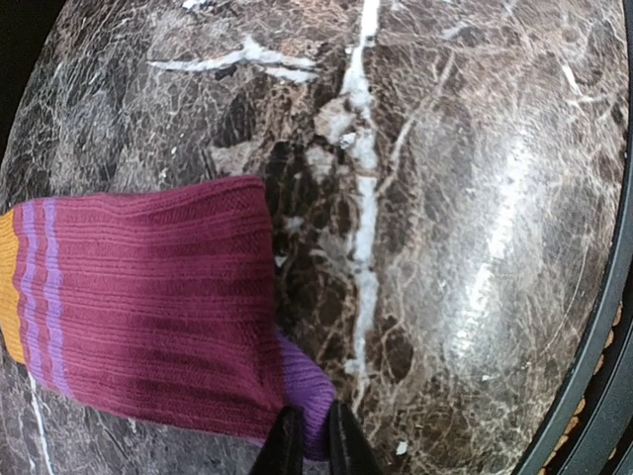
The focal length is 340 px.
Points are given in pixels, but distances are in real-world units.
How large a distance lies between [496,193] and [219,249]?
81mm

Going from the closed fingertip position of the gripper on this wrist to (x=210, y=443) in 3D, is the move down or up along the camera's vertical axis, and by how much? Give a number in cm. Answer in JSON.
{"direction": "down", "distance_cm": 2.3}

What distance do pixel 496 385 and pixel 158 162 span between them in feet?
0.440

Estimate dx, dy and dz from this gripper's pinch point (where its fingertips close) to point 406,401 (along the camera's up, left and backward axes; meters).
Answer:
(0.003, -0.027, 0.000)

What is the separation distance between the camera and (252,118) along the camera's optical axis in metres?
0.105

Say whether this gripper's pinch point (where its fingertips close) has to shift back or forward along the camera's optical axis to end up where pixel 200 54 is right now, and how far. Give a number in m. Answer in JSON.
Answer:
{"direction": "forward", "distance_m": 0.021}

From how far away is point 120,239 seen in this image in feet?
0.325

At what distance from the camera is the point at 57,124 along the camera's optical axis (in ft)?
0.426

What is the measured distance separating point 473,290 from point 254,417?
7.4 cm

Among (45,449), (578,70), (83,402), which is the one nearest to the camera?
(578,70)

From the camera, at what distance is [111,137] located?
12.0 centimetres

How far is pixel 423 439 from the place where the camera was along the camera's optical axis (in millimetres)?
89

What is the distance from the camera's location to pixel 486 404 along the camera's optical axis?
8.5cm

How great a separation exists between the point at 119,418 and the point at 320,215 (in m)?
0.119

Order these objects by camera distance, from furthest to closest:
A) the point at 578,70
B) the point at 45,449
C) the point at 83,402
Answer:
the point at 45,449 > the point at 83,402 > the point at 578,70

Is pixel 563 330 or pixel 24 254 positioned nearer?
pixel 563 330

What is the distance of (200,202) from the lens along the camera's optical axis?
0.310ft

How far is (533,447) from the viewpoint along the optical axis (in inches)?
3.13

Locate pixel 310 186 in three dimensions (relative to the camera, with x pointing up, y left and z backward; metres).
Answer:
(0.015, -0.001, -0.100)

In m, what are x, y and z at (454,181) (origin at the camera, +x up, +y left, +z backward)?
(0.016, -0.042, -0.090)

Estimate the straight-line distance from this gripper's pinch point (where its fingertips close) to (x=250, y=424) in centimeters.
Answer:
2.0

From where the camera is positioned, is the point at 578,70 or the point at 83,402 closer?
the point at 578,70

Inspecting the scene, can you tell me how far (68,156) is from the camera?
0.126 m

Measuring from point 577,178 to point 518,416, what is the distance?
0.076 metres

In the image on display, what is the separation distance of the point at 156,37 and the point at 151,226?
0.086 metres

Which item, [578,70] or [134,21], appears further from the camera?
[134,21]

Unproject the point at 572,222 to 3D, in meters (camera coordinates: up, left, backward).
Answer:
(0.005, -0.079, -0.081)
